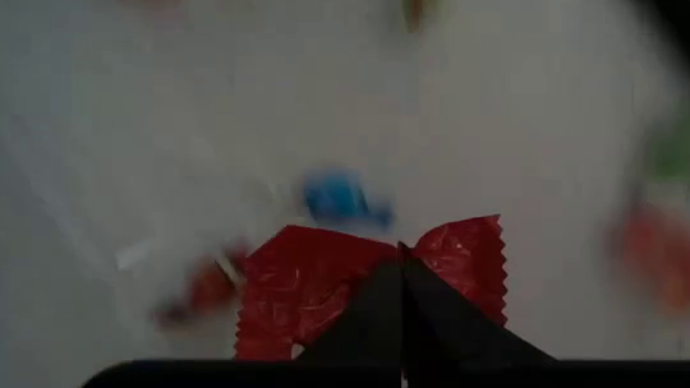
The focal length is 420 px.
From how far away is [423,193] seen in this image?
176 mm

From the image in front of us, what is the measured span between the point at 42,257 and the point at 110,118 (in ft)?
0.186

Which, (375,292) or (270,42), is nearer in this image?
(375,292)

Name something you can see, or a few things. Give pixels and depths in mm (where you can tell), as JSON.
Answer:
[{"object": "red packet", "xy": [331, 285]}, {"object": "blue lollipop", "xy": [337, 198], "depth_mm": 168}]

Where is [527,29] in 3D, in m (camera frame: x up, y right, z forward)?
(0.078, 0.087, 0.195)

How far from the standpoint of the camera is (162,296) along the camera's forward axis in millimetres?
156

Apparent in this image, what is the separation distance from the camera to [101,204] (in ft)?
0.520

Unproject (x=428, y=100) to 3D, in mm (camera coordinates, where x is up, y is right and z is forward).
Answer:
(41, 37, 183)

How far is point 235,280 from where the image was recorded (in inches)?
6.31

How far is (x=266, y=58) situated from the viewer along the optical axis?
0.175 meters

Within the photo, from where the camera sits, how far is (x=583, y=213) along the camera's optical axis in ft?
0.608

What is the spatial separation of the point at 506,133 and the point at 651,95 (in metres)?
0.083

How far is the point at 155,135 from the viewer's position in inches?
6.49

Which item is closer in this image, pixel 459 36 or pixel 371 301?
pixel 371 301

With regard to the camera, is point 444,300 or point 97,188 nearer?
point 444,300

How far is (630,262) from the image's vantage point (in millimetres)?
185

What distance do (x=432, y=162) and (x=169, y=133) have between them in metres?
0.108

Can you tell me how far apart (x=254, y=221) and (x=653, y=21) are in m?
0.221
